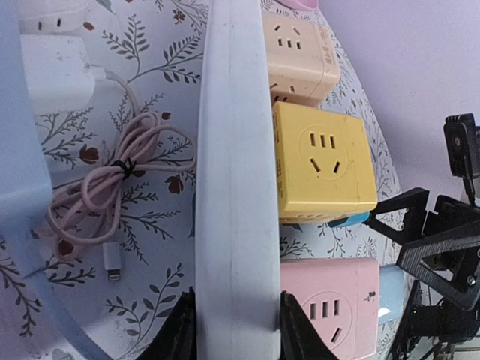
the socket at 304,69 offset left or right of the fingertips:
Right 40 mm
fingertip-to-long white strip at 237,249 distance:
29 mm
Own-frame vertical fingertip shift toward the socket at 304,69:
Up
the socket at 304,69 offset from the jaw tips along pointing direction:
96 mm
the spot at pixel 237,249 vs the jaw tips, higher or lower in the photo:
Higher
